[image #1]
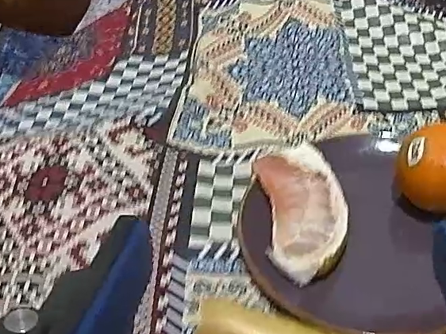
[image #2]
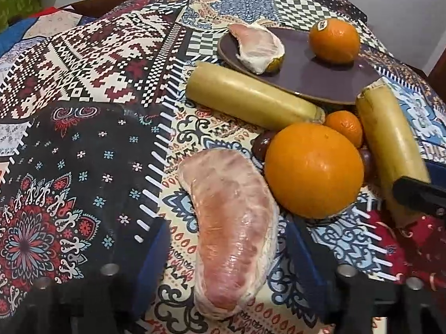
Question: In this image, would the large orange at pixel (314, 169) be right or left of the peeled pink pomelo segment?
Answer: Right.

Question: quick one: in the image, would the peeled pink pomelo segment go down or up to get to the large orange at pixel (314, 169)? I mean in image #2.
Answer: Up.

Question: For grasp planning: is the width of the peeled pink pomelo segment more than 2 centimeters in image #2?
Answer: Yes.

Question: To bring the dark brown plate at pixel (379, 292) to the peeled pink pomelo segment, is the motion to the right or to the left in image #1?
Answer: Left.

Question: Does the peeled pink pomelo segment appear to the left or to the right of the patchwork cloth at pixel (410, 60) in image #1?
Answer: Left.

